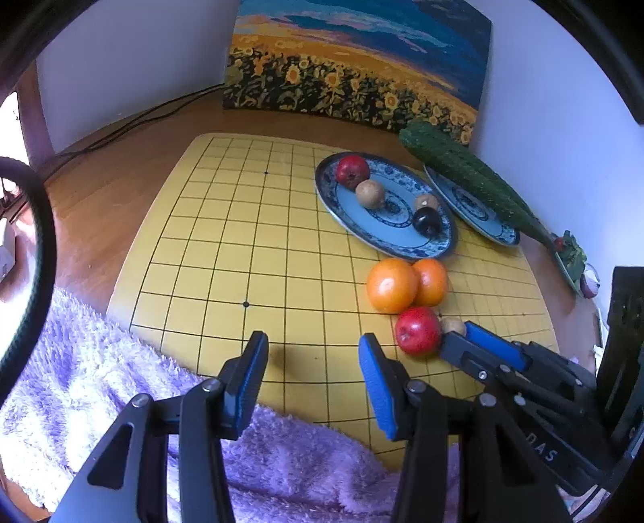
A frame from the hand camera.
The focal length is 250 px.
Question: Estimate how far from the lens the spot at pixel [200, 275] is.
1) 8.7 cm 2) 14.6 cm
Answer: 2) 14.6 cm

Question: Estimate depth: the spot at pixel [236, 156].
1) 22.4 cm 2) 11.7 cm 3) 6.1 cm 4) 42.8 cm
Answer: 1) 22.4 cm

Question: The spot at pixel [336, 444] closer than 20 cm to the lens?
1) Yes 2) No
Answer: 1) Yes

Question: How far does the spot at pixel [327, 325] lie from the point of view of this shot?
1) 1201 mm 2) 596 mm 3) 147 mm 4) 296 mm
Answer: 3) 147 mm

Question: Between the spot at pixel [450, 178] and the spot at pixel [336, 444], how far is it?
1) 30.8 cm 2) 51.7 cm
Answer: 1) 30.8 cm

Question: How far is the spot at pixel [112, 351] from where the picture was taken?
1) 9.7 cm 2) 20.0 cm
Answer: 1) 9.7 cm

